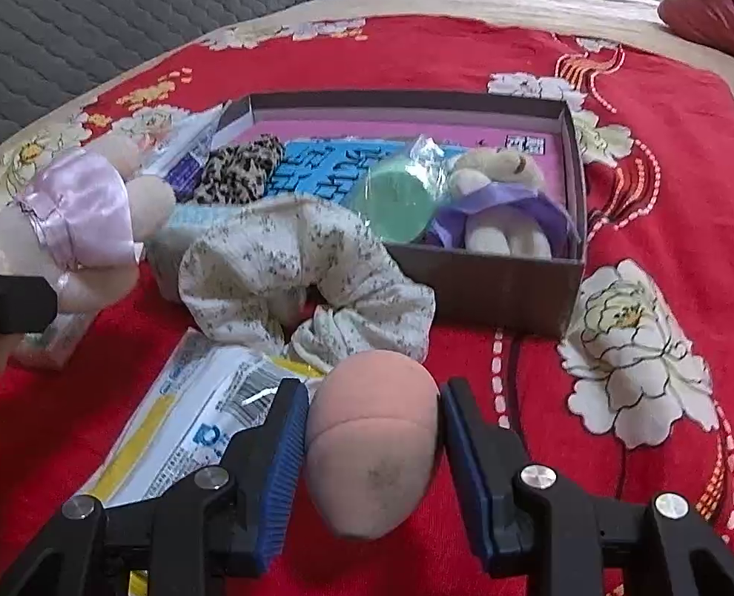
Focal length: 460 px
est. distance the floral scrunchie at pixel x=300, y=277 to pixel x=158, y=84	0.533 m
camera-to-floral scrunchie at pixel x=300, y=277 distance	0.178 m
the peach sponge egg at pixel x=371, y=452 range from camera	0.101 m
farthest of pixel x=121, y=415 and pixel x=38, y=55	Pixel x=38, y=55
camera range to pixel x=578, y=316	0.187 m
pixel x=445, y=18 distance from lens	0.579 m
